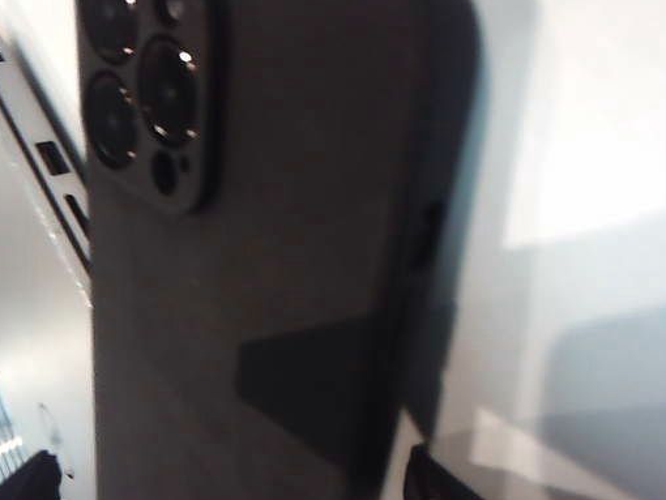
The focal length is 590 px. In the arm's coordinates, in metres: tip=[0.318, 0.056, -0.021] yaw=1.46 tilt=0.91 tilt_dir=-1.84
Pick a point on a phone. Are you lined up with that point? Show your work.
Phone: at (276, 81)
Where the gripper would land if lowered straight down: (273, 454)
Gap right in the image ≈ -0.002 m
Gap up in the image ≈ 0.060 m
Image right, in the arm's axes = (cos(yaw), sin(yaw)) = (cos(1.46), sin(1.46)) = (0.111, 0.994)
Image up, in the arm's axes = (-sin(yaw), cos(yaw)) = (-0.994, 0.111)
Move = gap right × image right + gap up × image up = -0.002 × (0.111, 0.994) + 0.060 × (-0.994, 0.111) = (-0.060, 0.005) m
Goal = tip + move = (0.318, 0.056) + (-0.060, 0.005) = (0.258, 0.061) m
Distance to move = √((-0.060)² + 0.005²) = 0.060 m
Lined up (within 0.02 m)? 0.060 ≥ 0.02, so no
